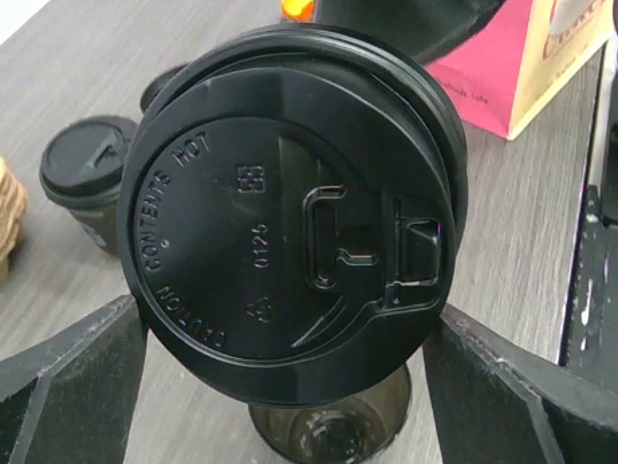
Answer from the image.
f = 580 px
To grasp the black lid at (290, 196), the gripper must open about 0.074 metres.
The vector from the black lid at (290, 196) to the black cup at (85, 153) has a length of 0.358 metres.
